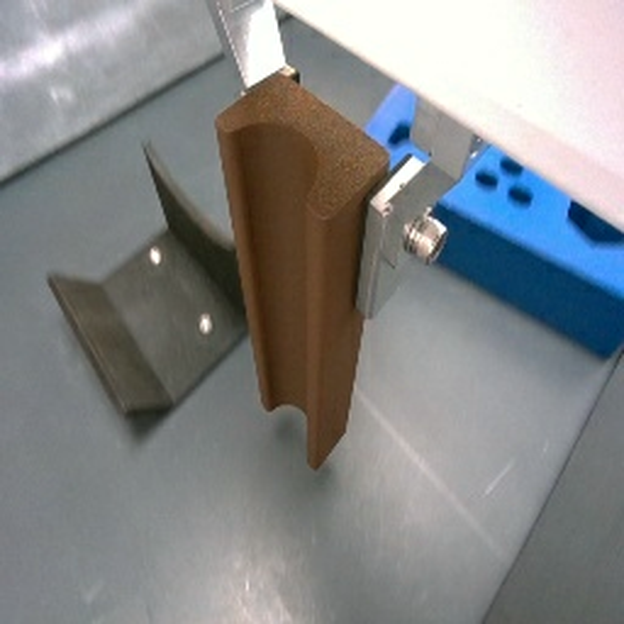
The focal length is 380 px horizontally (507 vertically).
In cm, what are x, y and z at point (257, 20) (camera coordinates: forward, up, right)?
(11.9, 6.9, -1.5)

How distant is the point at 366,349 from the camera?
29.4 cm

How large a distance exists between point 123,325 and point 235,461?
12.6 cm

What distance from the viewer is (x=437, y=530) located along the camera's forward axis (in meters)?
0.234

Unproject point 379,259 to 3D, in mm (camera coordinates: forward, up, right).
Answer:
(115, 12, 23)

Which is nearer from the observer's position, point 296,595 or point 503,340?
point 296,595

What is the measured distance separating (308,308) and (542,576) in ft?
0.602

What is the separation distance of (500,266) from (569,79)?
0.851 feet

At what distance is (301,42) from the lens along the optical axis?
1.676 feet

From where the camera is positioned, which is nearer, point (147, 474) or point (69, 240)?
point (147, 474)

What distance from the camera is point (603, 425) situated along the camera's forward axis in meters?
0.245

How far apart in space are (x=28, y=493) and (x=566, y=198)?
41.9 centimetres

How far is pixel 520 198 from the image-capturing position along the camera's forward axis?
304mm

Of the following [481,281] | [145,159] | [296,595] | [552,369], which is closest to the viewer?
[296,595]

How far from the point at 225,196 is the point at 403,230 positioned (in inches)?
11.58

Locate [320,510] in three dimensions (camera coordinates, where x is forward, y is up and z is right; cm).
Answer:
(24.2, -9.5, 1.0)

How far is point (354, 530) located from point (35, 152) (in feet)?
1.399

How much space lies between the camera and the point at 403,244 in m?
0.116

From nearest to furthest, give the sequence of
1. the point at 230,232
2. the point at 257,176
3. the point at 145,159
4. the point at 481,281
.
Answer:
the point at 257,176, the point at 481,281, the point at 230,232, the point at 145,159

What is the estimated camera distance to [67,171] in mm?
403

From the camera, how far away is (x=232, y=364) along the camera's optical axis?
11.47 inches

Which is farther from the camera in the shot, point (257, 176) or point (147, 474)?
point (147, 474)

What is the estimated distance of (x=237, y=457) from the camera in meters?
0.259
